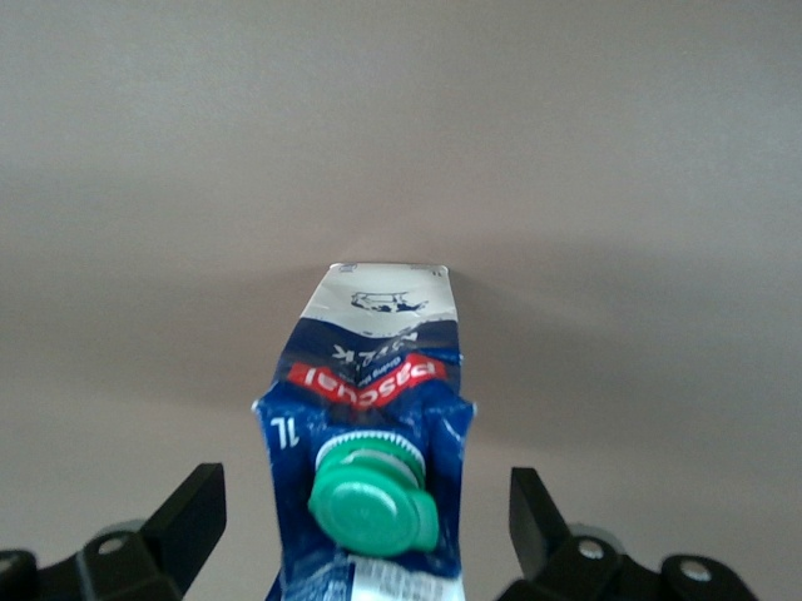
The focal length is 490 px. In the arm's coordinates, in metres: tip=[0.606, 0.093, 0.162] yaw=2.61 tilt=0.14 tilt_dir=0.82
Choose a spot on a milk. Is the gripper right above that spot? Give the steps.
Milk: at (377, 376)
Where the gripper would land: (372, 478)
Offset right in the picture ≈ 0.003 m
Offset up in the picture ≈ 0.035 m
Picture right, in the arm's axes = (cos(yaw), sin(yaw)) = (cos(2.61), sin(2.61)) = (-0.862, 0.507)
Picture up, in the arm's axes = (-sin(yaw), cos(yaw)) = (-0.507, -0.862)
Move = offset right × picture right + offset up × picture up = 0.003 × (-0.862, 0.507) + 0.035 × (-0.507, -0.862) = (-0.020, -0.029) m
Target = tip + move = (0.606, 0.093) + (-0.020, -0.029) = (0.586, 0.064) m
Distance to move = √((-0.020)² + (-0.029)²) = 0.035 m
Lined up (within 0.02 m)? 0.035 ≥ 0.02, so no
